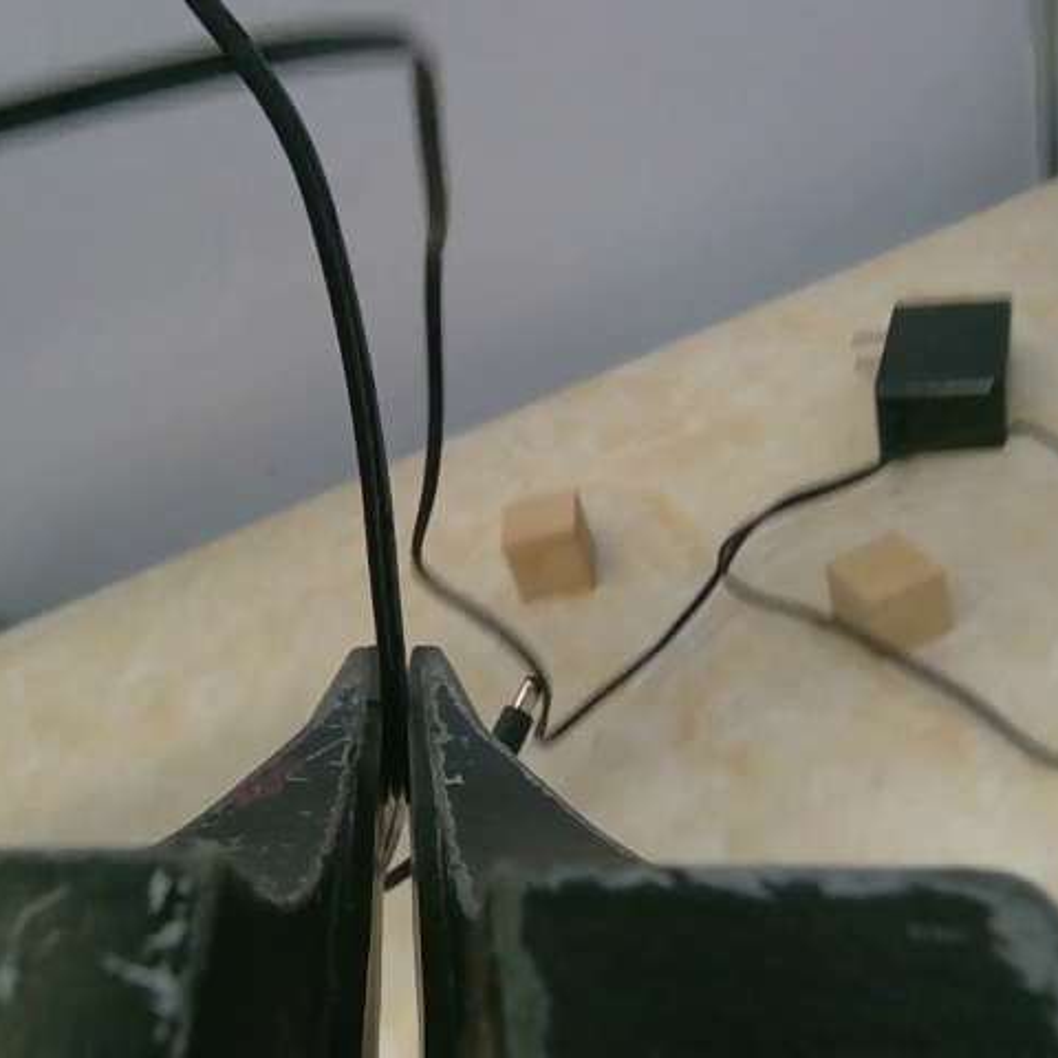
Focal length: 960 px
* **width of the wooden block located at (887, 583):** 1.3 inches.
* **the small black box located at (946, 336)-the wooden block located at (887, 583) closer to camera:** The wooden block.
